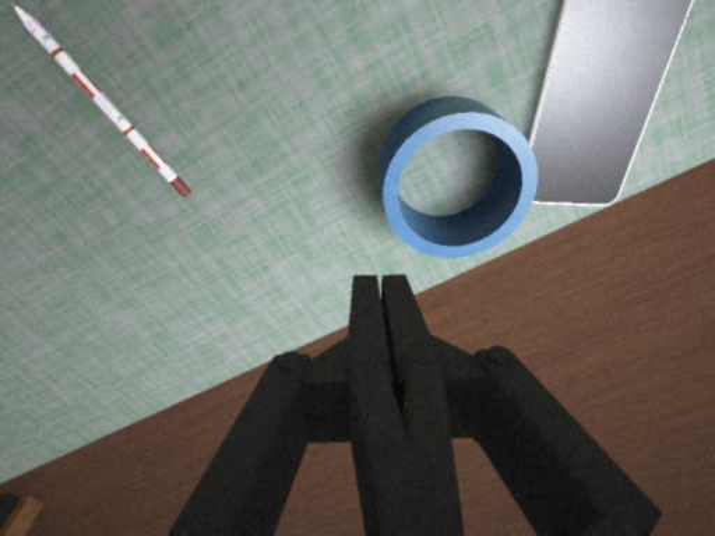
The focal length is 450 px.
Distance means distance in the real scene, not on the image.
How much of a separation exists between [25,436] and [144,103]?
14.86 inches

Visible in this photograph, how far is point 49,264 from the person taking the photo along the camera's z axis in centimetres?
34.9

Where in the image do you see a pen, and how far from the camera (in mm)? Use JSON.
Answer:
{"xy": [101, 99], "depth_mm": 280}

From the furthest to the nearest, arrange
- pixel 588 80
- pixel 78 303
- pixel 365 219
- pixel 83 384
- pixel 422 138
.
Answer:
pixel 83 384, pixel 78 303, pixel 365 219, pixel 588 80, pixel 422 138

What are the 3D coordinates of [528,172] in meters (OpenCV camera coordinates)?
(0.102, -0.057, 0.267)

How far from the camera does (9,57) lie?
0.895 feet

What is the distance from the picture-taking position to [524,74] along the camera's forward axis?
28.3 cm

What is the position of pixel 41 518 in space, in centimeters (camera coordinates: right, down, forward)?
(-131.9, 104.5, 185.9)

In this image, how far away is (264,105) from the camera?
290mm

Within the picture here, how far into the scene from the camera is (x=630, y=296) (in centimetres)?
132.4

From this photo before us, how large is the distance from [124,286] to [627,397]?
169.3 cm

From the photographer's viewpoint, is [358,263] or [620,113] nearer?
[620,113]

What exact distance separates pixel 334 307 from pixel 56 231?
0.219 meters

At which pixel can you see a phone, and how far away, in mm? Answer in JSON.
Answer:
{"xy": [599, 94], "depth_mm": 283}

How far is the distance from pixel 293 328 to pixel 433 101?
0.216 metres

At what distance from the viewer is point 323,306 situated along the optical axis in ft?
1.229

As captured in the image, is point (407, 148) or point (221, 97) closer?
point (407, 148)

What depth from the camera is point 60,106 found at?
0.945ft

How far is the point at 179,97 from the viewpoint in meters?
0.286
